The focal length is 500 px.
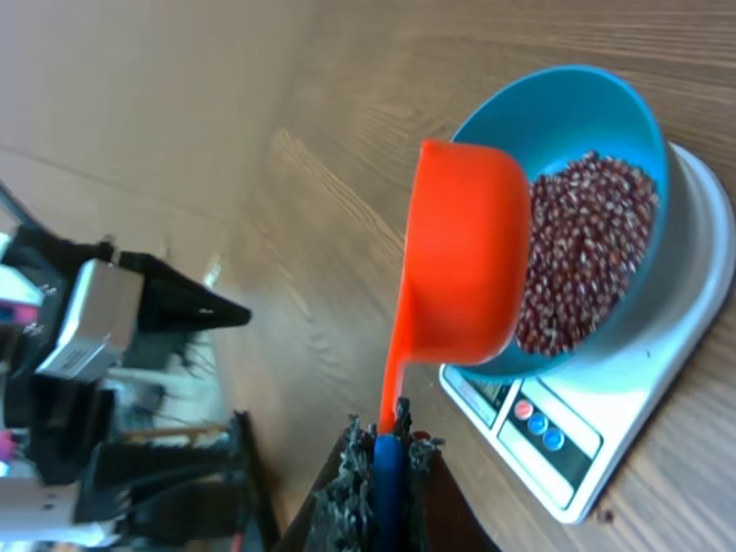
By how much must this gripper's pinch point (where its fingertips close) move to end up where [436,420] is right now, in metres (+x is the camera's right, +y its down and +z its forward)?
(0.052, 0.087, 0.319)

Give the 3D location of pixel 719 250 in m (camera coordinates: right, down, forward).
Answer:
(0.177, -0.013, 0.237)

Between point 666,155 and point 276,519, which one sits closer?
point 666,155

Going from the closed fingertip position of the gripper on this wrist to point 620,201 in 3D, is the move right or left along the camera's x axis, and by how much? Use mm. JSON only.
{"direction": "right", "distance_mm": 133}

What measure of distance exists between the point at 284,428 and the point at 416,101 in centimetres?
43.3

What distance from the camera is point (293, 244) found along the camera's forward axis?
0.771 m

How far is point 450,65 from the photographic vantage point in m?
0.531

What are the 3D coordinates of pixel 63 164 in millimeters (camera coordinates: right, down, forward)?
(-494, -181, 837)

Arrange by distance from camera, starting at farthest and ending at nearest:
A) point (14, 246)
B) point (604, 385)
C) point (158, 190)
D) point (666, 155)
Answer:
point (158, 190)
point (604, 385)
point (14, 246)
point (666, 155)

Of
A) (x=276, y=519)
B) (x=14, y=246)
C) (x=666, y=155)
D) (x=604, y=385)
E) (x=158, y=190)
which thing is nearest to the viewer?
(x=666, y=155)

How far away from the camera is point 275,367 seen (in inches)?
28.02

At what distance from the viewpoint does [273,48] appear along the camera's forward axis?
906 millimetres

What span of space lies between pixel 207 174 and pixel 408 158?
1.817 ft

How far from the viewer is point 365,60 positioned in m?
0.717

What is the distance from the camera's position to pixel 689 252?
225mm

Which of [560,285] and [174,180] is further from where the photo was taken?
[174,180]

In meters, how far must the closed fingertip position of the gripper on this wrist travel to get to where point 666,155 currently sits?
0.170

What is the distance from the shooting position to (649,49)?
32.7cm

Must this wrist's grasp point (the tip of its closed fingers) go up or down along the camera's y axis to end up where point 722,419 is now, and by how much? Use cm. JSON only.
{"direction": "down", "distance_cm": 3.8}

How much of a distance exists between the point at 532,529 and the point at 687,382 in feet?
0.451

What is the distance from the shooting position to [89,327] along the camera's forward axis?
215 millimetres

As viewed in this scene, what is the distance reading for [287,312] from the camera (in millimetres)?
724

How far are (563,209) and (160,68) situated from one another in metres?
0.765

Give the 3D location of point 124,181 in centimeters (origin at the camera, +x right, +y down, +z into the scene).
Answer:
(-42.7, -16.7, 90.3)

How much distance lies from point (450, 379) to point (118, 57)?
73.7 centimetres

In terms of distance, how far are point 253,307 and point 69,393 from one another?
582 mm

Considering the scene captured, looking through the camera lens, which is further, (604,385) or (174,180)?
(174,180)
